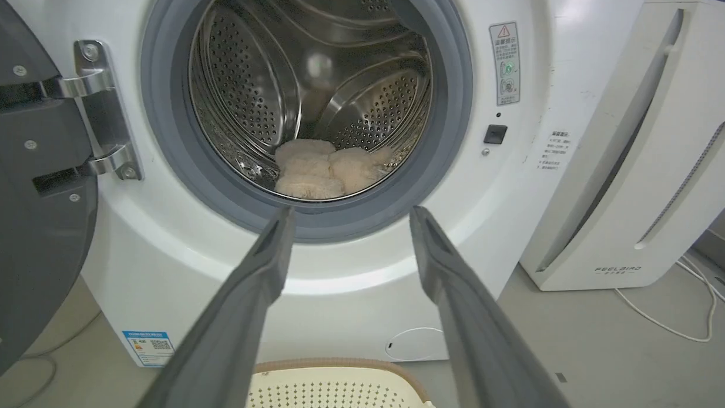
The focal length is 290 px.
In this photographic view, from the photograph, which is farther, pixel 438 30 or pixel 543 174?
pixel 543 174

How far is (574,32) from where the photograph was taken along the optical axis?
0.866 feet

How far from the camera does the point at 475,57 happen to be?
28.8cm

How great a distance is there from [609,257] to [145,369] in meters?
1.06

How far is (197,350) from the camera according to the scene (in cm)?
6.0

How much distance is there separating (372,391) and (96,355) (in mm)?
540

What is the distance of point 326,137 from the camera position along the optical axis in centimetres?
63.8

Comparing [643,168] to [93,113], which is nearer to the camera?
[93,113]

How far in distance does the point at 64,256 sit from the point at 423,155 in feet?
1.31

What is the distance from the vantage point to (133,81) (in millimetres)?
268

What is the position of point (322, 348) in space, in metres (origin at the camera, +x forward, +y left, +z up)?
(0.509, 0.071, -0.256)

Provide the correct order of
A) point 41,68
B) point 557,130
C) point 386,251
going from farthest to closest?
point 386,251 → point 557,130 → point 41,68

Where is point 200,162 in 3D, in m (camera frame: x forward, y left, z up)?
(0.337, 0.193, 0.049)

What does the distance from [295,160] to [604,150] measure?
63.4cm

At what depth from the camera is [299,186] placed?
18.45 inches

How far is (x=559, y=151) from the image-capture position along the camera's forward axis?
1.097ft

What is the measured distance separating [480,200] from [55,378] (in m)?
0.80

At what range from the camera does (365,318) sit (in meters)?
0.47

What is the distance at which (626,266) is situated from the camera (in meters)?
0.74

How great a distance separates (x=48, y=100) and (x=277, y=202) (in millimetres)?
266

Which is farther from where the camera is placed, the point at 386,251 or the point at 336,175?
the point at 336,175

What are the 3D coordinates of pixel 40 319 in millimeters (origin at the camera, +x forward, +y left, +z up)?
(270, 325, -117)

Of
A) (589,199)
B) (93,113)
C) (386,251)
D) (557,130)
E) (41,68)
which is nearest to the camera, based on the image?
(41,68)
